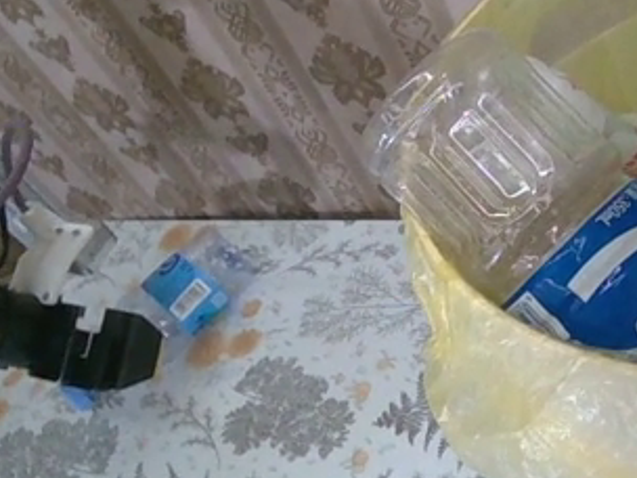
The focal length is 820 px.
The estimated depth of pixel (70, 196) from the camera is 974 mm.
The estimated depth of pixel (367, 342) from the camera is 669 mm.
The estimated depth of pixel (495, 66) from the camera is 258 mm.
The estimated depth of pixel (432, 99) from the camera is 257 mm.
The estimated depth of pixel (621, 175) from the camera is 246 mm.
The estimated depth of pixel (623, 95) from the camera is 407 mm.
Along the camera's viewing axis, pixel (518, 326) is 234 mm out.
